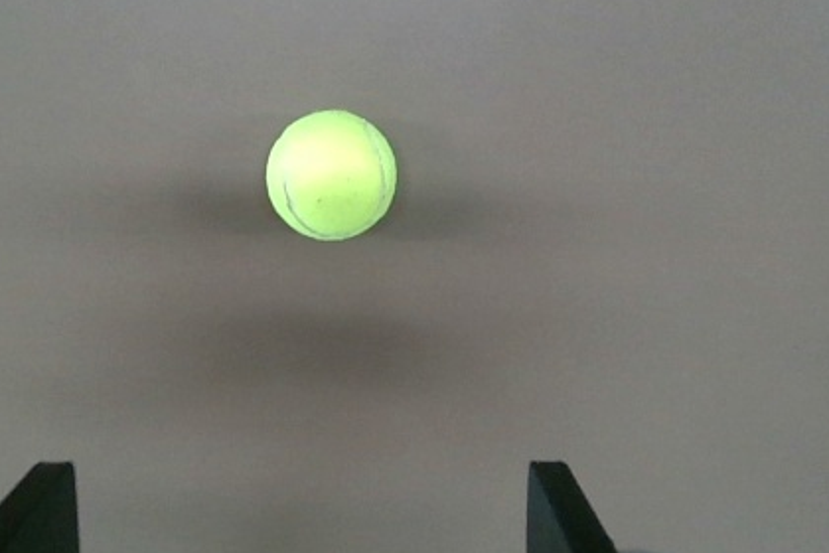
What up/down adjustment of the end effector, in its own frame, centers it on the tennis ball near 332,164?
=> 2.2in up
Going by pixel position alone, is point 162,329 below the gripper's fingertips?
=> no
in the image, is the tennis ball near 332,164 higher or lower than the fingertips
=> higher
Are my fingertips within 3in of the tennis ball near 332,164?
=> no
